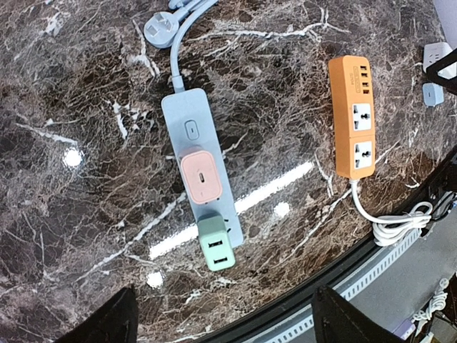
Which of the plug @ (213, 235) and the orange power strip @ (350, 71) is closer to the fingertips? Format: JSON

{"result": "plug"}

